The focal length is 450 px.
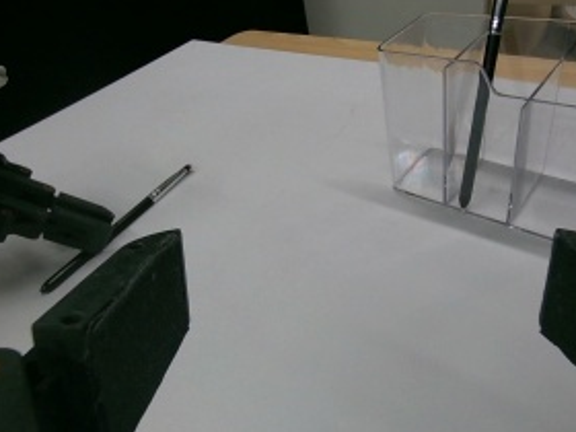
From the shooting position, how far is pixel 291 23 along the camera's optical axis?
1598 mm

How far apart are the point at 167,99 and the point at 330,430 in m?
0.43

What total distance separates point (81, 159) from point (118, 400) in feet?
1.43

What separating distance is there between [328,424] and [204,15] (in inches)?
62.05

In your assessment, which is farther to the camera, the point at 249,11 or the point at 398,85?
the point at 249,11

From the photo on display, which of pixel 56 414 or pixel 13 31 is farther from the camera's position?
pixel 13 31

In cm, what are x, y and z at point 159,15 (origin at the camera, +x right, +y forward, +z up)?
(-39.8, 144.1, 62.7)

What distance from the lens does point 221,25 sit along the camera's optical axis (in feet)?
5.23

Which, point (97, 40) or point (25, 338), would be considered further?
point (97, 40)

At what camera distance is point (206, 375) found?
234mm

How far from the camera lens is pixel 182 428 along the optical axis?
0.706ft

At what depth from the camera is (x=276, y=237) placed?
0.30m

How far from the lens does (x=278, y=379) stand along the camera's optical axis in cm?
22.2

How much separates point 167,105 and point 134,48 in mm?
1037

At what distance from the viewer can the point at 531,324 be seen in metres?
0.21

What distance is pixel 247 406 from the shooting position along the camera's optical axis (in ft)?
0.70

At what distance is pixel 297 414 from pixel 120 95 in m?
0.48

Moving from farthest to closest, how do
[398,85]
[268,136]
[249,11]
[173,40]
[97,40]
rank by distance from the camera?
[249,11]
[173,40]
[97,40]
[268,136]
[398,85]

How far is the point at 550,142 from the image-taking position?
20.9 centimetres

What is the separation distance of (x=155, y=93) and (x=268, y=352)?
410 millimetres

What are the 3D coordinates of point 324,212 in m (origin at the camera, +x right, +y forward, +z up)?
(0.026, 0.309, 0.002)

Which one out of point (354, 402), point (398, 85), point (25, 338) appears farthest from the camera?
point (25, 338)

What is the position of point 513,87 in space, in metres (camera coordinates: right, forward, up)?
(0.137, 0.261, 0.078)
